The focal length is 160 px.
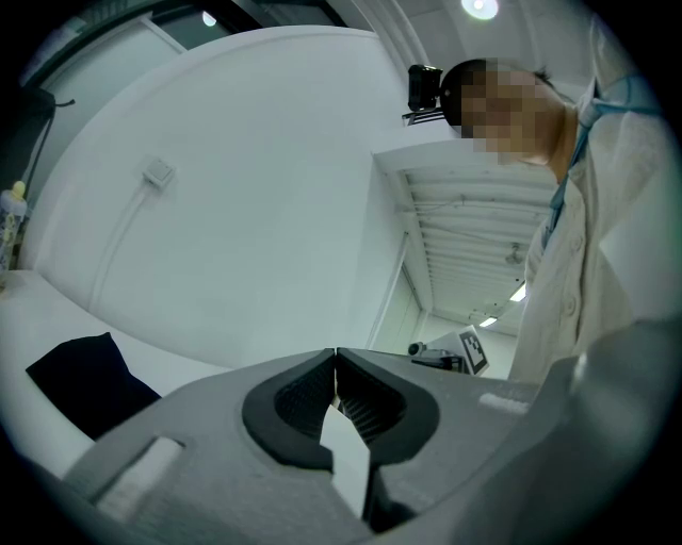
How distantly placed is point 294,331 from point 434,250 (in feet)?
8.504

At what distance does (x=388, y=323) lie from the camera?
2.746 meters

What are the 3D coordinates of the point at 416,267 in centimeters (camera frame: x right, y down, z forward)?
(146.3, -5.0, 283.3)

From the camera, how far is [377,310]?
5.742ft

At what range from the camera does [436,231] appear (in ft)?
6.870

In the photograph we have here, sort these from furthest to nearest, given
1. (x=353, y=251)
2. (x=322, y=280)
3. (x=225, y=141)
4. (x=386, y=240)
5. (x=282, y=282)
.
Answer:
(x=386, y=240)
(x=353, y=251)
(x=322, y=280)
(x=282, y=282)
(x=225, y=141)

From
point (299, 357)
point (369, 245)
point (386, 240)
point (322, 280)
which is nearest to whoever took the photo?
point (299, 357)

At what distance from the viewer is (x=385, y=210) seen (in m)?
1.545

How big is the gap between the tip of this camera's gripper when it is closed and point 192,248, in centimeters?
64.5

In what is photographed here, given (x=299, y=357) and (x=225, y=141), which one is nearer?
(x=299, y=357)

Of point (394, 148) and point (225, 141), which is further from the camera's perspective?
point (394, 148)

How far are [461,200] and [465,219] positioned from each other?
0.309m

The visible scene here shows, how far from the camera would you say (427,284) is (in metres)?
3.539

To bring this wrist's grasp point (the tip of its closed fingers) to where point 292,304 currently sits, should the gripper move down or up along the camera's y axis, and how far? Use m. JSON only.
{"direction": "down", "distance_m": 0.136}

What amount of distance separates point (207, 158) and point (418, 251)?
269.2 centimetres

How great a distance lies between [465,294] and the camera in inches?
127.60

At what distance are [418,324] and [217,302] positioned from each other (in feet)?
17.945

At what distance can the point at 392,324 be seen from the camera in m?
2.935

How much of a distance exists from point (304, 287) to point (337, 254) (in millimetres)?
329

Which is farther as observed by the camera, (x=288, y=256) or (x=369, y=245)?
(x=369, y=245)

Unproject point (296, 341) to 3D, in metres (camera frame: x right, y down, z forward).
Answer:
(-0.245, 0.423, 0.898)

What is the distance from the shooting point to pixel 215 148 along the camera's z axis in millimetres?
436

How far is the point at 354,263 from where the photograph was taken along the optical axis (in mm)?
1247

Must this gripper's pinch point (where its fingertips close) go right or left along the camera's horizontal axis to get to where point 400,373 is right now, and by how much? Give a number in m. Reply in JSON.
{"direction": "right", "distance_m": 0.023}

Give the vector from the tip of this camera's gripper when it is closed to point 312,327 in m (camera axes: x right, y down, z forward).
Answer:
(-0.168, 0.312, 0.879)

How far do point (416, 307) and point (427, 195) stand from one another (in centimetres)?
348.2

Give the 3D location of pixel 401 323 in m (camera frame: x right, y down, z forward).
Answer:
(1.421, 1.187, 3.378)
